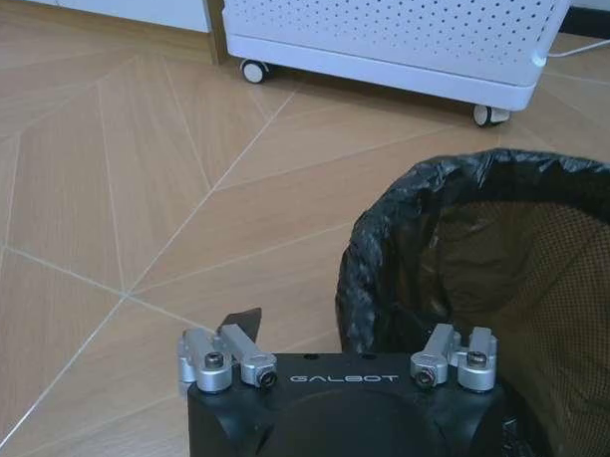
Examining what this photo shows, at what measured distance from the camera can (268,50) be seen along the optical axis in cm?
73.6

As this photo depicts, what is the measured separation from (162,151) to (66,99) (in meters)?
0.293

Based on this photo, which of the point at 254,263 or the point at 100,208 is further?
the point at 100,208

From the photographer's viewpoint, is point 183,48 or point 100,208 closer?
point 100,208

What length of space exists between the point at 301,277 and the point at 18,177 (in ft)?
1.624

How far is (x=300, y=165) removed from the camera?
64.0 cm

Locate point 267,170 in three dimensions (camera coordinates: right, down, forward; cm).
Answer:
(-6.0, -9.3, 63.4)

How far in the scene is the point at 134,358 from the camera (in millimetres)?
431

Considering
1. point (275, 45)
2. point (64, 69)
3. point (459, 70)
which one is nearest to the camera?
point (459, 70)

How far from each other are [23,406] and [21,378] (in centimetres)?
3.3

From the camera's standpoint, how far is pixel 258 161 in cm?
64.9

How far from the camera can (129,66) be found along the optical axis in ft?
2.847

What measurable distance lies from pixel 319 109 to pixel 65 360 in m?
0.570

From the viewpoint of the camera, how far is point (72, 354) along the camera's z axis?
43.5 cm

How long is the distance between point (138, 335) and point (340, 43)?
0.554m

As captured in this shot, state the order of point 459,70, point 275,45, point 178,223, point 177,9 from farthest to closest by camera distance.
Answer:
point 177,9
point 275,45
point 459,70
point 178,223

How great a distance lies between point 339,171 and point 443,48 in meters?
0.253

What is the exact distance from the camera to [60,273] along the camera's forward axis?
1.666 ft

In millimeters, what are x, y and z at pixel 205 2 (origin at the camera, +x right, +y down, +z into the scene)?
(-191, -437, 756)

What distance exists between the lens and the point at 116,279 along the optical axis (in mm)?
500

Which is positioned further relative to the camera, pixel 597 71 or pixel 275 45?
pixel 597 71

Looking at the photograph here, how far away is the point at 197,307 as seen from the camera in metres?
0.472

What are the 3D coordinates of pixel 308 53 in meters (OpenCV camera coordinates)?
(0.006, -0.317, 0.708)
